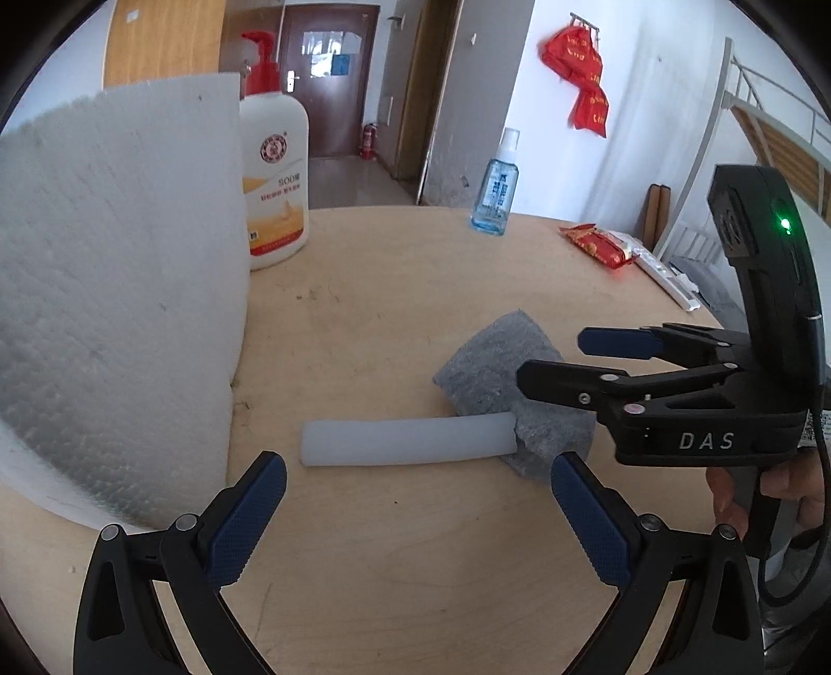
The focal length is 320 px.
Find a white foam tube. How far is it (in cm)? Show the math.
Pixel: (411, 442)
Opposite edges: (407, 419), (409, 464)
Span in pixels = √((409 − 407)² + (464 − 419)²) = 45 px
Actual span ≈ 2.3 cm
Distance = focal length × actual span ÷ span in pixels = 320 × 2.3 ÷ 45 = 16.4 cm
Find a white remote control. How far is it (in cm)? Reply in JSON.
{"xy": [670, 281], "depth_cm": 36.1}
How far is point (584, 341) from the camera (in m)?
0.172
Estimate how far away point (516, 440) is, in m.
0.154
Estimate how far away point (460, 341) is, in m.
0.216
